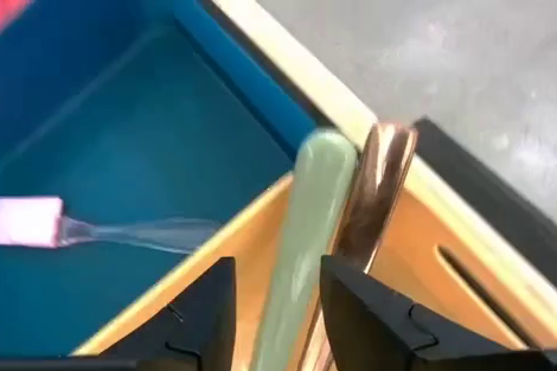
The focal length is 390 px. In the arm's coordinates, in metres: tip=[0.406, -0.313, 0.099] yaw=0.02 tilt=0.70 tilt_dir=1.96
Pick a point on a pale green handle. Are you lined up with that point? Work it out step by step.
Pale green handle: at (300, 213)
Where the gripper would land if it went straight down: (299, 284)
Error right in the picture ≈ 0.002 m
Error up in the picture ≈ 0.022 m
Picture right, in the arm's axes = (cos(yaw), sin(yaw)) = (cos(0.02), sin(0.02)) = (1.000, 0.020)
Picture up, in the arm's axes = (-sin(yaw), cos(yaw)) = (-0.020, 1.000)
Move = error right · picture right + error up · picture up = 0.002 · (1.000, 0.020) + 0.022 · (-0.020, 1.000) = (0.002, 0.022) m
New position = tip + move = (0.406, -0.313) + (0.002, 0.022) = (0.408, -0.291) m
Length of the move = √(0.002² + 0.022²) = 0.022 m
Lined up (within 0.02 m)? 0.022 ≥ 0.02, so no
